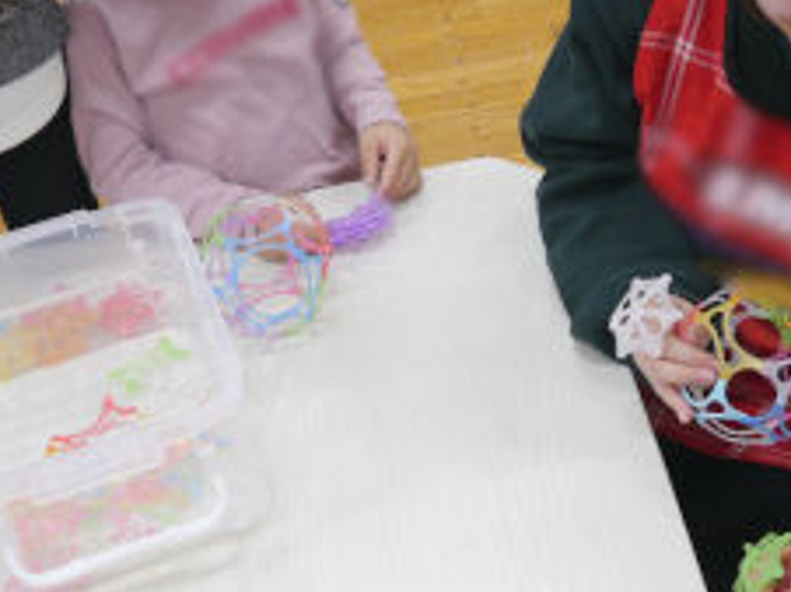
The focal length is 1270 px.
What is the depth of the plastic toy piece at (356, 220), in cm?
112.2
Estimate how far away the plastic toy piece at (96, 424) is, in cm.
98.9
